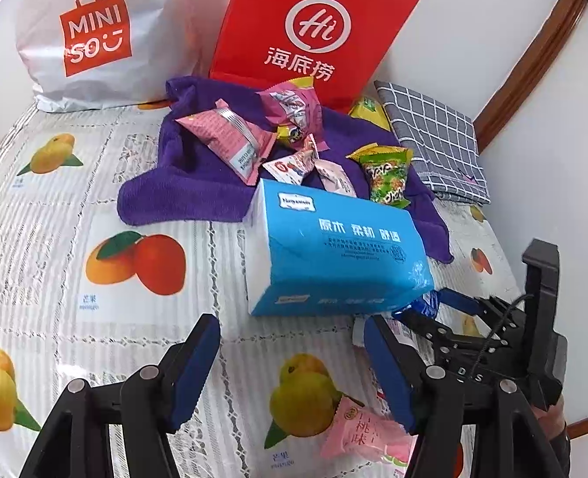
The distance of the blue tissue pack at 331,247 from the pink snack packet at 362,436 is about 13.3 cm.
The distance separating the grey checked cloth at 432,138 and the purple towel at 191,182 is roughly 47.9 cm.
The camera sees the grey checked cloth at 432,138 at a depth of 46.8 cm.
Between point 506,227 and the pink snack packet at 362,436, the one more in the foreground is the pink snack packet at 362,436.
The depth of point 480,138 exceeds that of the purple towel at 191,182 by 39.9 cm.
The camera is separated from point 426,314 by 23.3 cm.
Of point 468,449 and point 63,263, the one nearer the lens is point 63,263.
